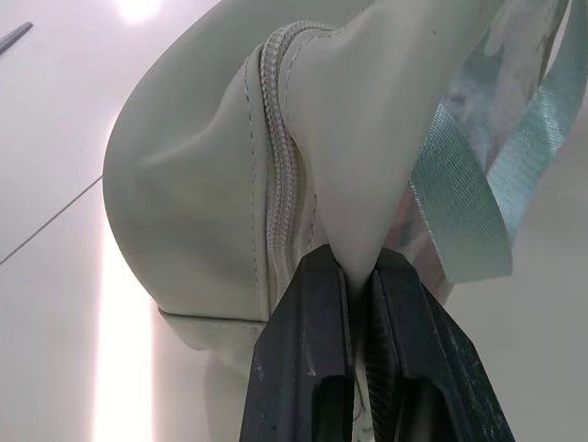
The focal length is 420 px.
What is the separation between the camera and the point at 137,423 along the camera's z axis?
0.194 m

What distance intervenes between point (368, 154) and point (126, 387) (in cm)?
18.4

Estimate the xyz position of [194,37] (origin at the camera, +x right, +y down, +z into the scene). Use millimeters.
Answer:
(-29, -54, 125)

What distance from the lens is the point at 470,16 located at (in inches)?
2.85

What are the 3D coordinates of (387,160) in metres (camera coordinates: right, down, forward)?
(0.016, -0.011, 0.073)

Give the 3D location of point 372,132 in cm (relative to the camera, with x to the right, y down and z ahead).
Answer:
(1.4, -1.6, 7.4)

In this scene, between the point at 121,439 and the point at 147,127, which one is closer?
the point at 147,127

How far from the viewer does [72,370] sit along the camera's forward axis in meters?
0.208

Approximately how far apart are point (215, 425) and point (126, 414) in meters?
0.043

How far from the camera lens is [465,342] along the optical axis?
6.6 cm

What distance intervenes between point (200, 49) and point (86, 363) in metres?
0.167

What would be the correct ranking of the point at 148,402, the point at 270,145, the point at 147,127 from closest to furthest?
the point at 270,145 < the point at 147,127 < the point at 148,402

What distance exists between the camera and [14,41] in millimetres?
378

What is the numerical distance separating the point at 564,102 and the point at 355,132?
13.3 cm

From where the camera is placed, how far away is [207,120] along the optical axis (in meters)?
0.114

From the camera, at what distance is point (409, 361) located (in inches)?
2.41

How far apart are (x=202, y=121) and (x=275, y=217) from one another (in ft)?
0.113

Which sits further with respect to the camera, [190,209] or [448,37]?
[190,209]

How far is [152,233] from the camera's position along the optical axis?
0.400 ft

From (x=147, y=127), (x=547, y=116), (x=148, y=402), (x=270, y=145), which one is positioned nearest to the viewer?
(x=270, y=145)

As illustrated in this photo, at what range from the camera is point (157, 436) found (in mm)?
190

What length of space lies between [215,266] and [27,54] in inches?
14.11
